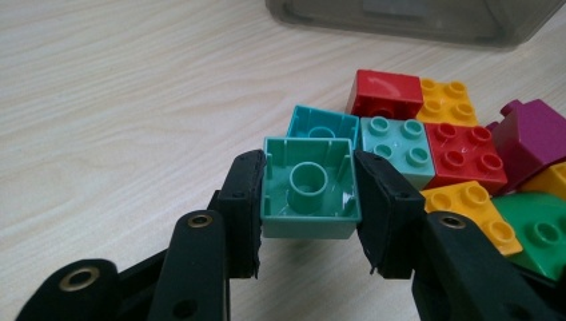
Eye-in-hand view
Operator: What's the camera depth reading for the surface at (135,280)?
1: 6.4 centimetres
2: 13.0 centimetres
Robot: 1
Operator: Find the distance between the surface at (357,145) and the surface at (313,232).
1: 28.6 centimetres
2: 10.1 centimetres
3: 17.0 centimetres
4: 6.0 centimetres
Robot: 4
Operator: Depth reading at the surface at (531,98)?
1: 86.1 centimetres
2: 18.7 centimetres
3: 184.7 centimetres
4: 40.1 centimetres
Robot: 2
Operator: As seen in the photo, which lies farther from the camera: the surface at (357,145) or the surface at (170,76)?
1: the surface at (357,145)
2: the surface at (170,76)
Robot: 2
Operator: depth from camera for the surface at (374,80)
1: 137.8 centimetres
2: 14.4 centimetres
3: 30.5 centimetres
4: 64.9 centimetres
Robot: 2
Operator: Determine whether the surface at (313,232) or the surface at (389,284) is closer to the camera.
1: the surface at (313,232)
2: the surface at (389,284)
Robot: 1
